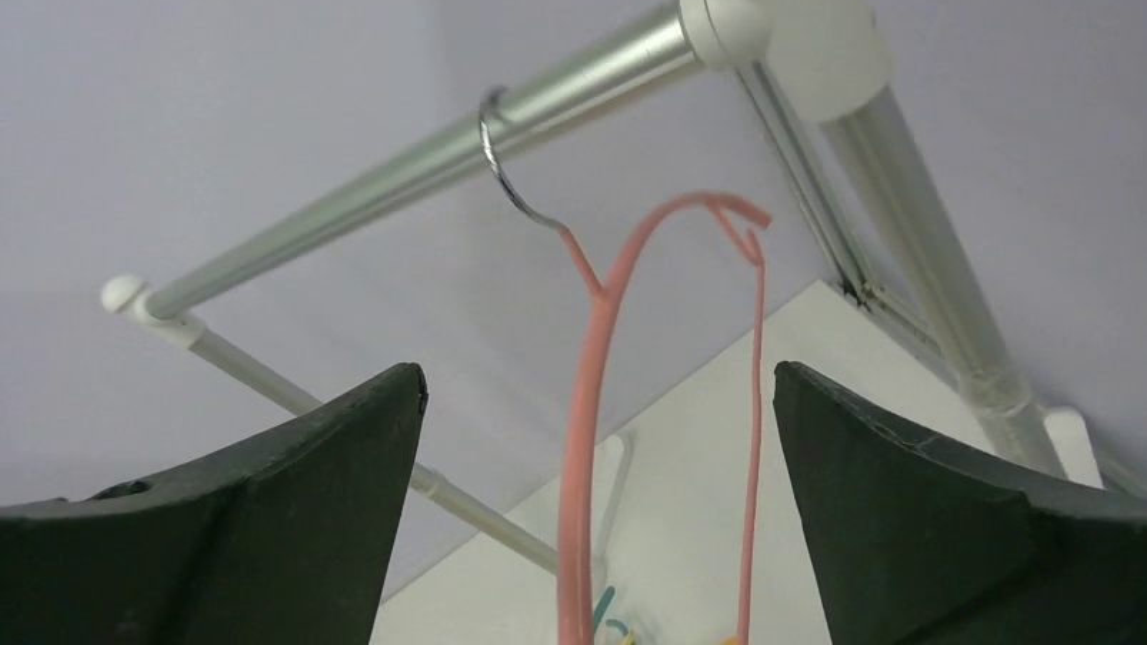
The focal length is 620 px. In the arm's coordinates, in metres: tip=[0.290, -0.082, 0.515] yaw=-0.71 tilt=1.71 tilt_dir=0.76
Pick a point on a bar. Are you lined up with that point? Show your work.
Bar: pixel (872, 144)
Where the gripper would land, going straight down: below the image
Gap right in the image: about 0.080 m
Gap up in the image: about 0.045 m
Image right, in the arm's axes = (cos(yaw), sin(yaw)) = (cos(-0.71), sin(-0.71)) = (0.758, -0.652)
Image up, in the arm's axes = (-sin(yaw), cos(yaw)) = (0.652, 0.758)
Move = gap right * image right + gap up * image up = 0.080 * (0.758, -0.652) + 0.045 * (0.652, 0.758) = (0.090, -0.018) m
Target = tip + move = (0.290, -0.082) + (0.090, -0.018) = (0.380, -0.100) m
Length of the move = sqrt(0.090^2 + (-0.018)^2) = 0.092 m
Lined up (within 0.02 m)? 0.092 >= 0.02, so no
